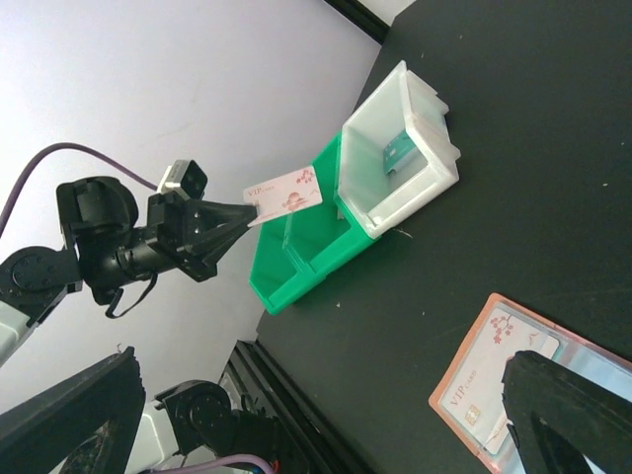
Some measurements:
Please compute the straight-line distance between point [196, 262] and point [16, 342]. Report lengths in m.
That's roughly 0.185 metres.
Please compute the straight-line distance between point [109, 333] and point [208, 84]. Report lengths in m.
That's roughly 0.489 metres.
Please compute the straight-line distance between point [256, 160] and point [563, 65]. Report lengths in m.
That's roughly 0.541 metres.
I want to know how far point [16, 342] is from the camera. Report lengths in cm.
Close to 37.1 centimetres.
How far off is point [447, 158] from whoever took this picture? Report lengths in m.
Depth: 0.394 metres.
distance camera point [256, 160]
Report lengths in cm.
76.8 centimetres from the camera.
